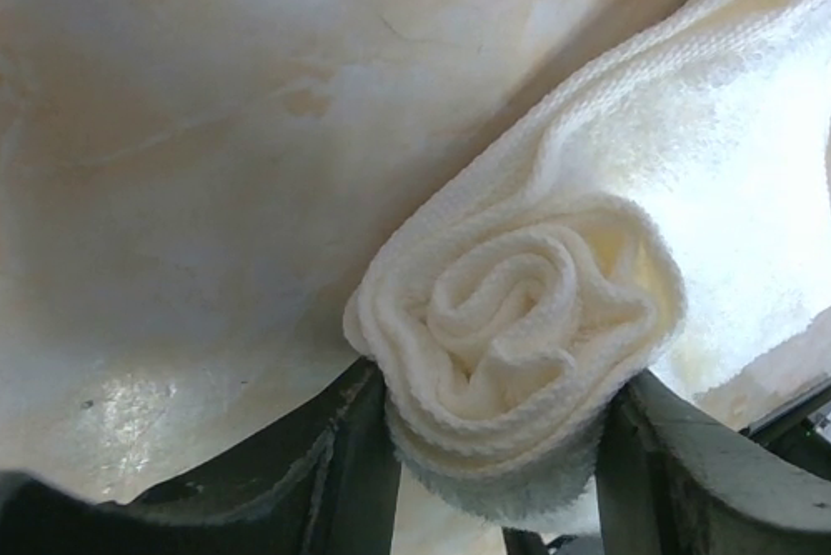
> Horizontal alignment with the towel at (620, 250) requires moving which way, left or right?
Right
